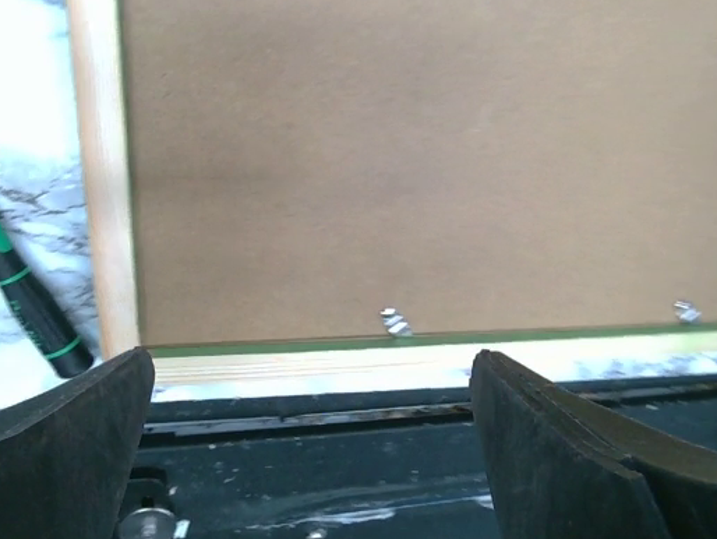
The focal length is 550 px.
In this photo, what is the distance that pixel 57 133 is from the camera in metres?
0.20

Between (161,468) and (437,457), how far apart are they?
0.16 metres

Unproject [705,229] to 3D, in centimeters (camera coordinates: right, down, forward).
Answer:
(19.0, -2.2, 30.6)

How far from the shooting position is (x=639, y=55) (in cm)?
25.3

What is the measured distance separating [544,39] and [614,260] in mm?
126

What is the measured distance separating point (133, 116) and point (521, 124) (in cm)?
16.5

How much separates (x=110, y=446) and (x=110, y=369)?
0.056 feet

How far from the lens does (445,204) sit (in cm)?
25.7

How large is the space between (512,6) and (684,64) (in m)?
0.10

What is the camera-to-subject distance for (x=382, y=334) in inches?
10.98

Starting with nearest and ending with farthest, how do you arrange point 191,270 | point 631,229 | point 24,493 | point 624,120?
point 24,493 → point 191,270 → point 624,120 → point 631,229

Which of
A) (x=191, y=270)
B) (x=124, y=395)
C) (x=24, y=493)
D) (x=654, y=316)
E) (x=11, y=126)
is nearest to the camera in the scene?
(x=24, y=493)

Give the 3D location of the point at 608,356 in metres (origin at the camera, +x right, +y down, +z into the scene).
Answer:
(0.148, 0.052, 0.326)

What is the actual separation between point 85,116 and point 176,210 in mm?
48

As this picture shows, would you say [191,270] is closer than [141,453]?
Yes

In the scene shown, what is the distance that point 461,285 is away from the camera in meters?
0.28

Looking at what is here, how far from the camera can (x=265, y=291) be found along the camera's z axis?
0.822 feet

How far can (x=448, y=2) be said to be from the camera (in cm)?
22.0

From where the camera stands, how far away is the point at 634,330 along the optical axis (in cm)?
32.1

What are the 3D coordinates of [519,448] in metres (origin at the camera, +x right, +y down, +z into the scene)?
(0.033, 0.037, 0.111)

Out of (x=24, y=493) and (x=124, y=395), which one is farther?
(x=124, y=395)

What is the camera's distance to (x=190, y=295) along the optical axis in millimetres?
241

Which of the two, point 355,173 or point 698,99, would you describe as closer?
point 355,173
